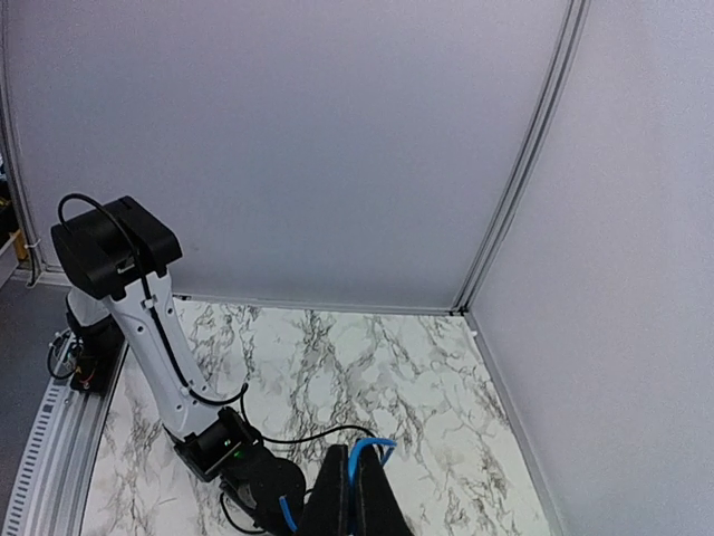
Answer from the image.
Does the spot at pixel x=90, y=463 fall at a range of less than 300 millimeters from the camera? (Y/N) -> N
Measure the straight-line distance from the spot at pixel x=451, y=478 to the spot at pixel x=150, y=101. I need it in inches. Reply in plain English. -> Measured in 3D, the distance from the spot at pixel x=451, y=478 to the spot at pixel x=150, y=101 is 31.6 inches.
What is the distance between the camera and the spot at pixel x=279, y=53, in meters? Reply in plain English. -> Measured from the camera, the spot at pixel x=279, y=53 is 0.551 meters away.
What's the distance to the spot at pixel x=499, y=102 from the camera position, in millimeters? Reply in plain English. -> In this image, the depth of the spot at pixel x=499, y=102 is roughly 639 millimeters.
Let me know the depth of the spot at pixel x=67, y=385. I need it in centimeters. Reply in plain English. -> The camera is separated from the spot at pixel x=67, y=385 by 51.2 centimeters.
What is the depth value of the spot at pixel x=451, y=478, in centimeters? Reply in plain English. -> Along the camera's viewing axis, the spot at pixel x=451, y=478 is 53.5 centimeters out.
